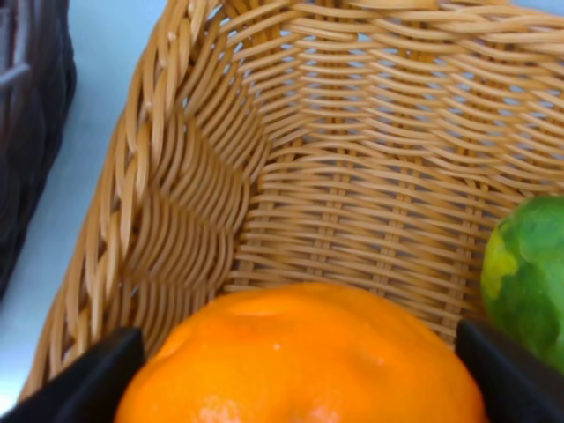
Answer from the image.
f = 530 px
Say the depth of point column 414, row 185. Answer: ~8.3 in
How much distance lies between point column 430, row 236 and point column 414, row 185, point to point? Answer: ~0.8 in
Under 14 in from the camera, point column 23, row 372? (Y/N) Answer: Y
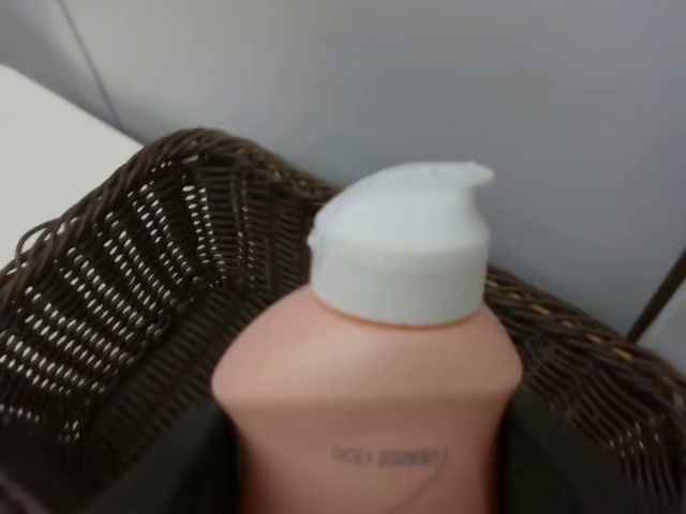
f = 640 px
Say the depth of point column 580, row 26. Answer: ~10.1 in
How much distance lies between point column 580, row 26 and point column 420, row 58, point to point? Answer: ~3.2 in
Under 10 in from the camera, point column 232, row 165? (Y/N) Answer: N
